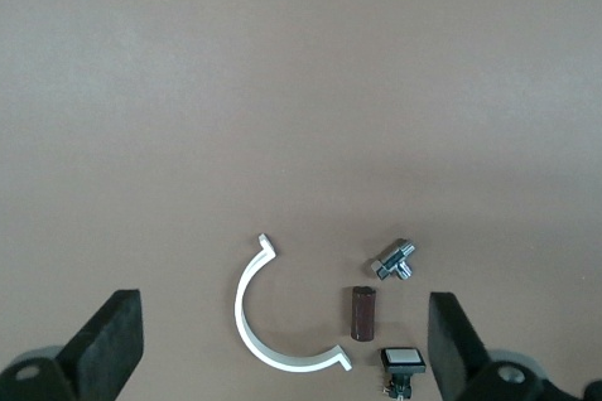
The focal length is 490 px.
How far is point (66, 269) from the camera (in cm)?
58.6
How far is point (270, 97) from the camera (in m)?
0.600
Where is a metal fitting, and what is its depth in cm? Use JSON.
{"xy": [394, 261], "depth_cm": 60.5}
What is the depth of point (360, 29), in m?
0.606
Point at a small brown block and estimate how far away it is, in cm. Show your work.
Position in the image: (362, 313)
Endpoints: (363, 286), (363, 342)
Size in the image = 342 - 286 = 56 px
Real size ≈ 6.7 cm
Depth = focal length * real size / size in the image = 490 * 6.7 / 56 = 58.6 cm
